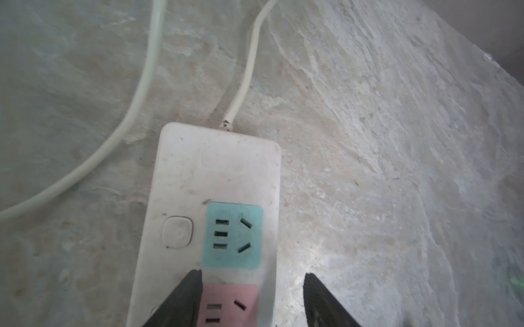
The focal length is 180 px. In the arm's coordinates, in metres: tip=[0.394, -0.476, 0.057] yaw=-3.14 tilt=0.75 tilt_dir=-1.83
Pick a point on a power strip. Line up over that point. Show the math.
Power strip: at (211, 221)
Spot straight below the gripper: (252, 272)
Gap right in the picture ≈ -0.024 m
Gap up in the picture ≈ 0.025 m
Picture right, in the arm's axes = (cos(yaw), sin(yaw)) = (cos(-3.14), sin(-3.14)) = (-1.000, -0.002)
Picture up, in the arm's axes = (-sin(yaw), cos(yaw)) = (0.002, -1.000)
Move = gap right × picture right + gap up × picture up = -0.024 × (-1.000, -0.002) + 0.025 × (0.002, -1.000) = (0.024, -0.025) m
Target = tip + move = (0.394, -0.476) + (0.024, -0.025) = (0.418, -0.501) m
Length of the move = √(0.024² + (-0.025)²) = 0.035 m
Already lined up (within 0.02 m)? 0.035 ≥ 0.02, so no
